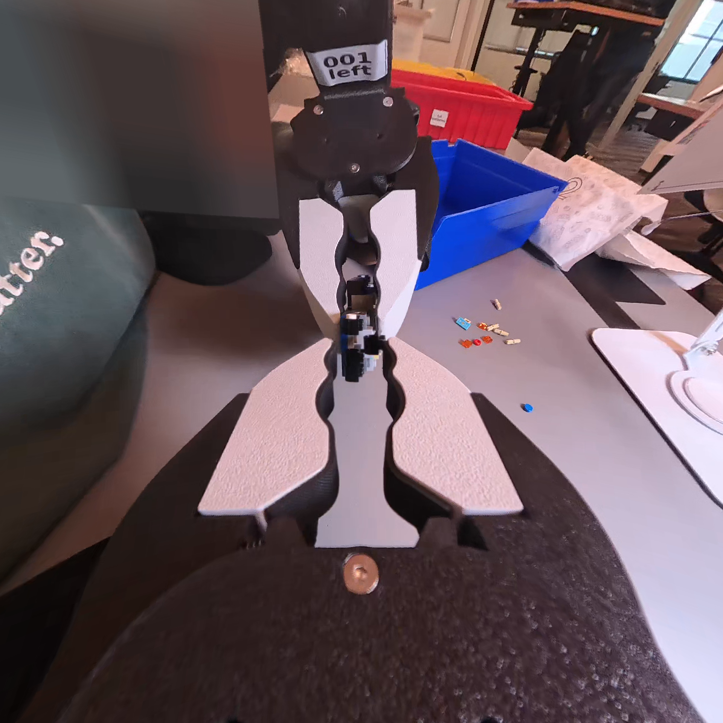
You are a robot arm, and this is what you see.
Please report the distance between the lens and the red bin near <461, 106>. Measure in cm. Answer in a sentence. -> Looking through the camera, the red bin near <461, 106> is about 75.0 centimeters away.
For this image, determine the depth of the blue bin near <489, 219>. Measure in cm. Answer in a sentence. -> The z-distance from the camera to the blue bin near <489, 219> is 37.0 centimeters.
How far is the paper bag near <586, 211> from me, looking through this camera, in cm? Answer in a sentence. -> The paper bag near <586, 211> sits 45.1 centimeters from the camera.
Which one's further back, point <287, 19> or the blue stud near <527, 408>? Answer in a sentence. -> Of the pair point <287, 19> and the blue stud near <527, 408>, the one farther out is the blue stud near <527, 408>.
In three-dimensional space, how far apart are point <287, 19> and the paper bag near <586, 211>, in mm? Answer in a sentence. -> distance from point <287, 19> to the paper bag near <586, 211> is roughly 497 millimeters
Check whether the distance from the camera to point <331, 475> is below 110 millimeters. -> yep
